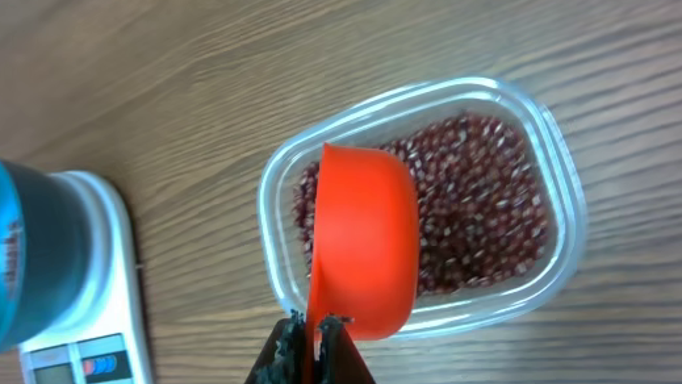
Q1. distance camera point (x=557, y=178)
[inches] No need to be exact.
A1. 7

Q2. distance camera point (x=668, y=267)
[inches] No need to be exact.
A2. 9

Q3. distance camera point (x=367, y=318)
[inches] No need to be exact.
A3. 5

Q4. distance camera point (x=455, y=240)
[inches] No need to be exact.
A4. 9

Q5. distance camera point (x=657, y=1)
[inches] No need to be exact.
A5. 10

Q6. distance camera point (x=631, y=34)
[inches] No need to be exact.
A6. 10

